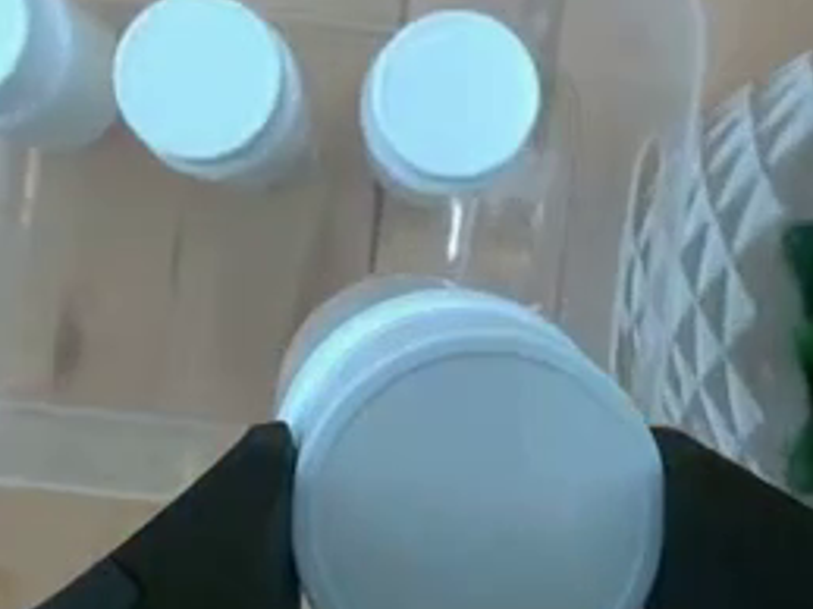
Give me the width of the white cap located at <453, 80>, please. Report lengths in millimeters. 38 mm
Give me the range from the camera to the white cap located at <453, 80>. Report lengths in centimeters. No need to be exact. 22 cm
